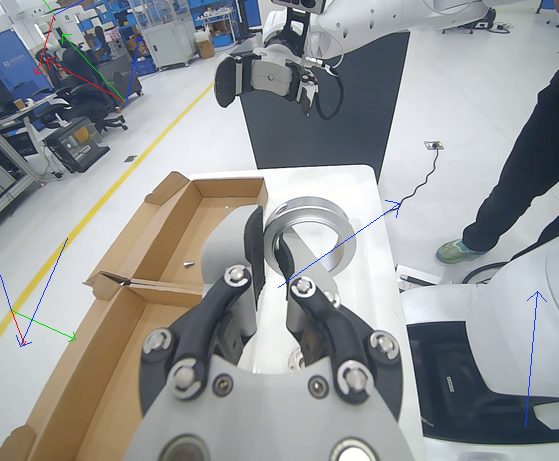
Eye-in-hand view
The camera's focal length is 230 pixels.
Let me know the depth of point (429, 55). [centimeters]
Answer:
about 339 centimeters
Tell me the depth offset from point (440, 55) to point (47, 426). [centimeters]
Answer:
about -308 centimeters
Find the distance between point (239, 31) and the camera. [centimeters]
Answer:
about 528 centimeters
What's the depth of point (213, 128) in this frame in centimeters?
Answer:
about 268 centimeters
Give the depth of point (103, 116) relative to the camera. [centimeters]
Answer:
about 306 centimeters
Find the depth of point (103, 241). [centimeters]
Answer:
about 165 centimeters
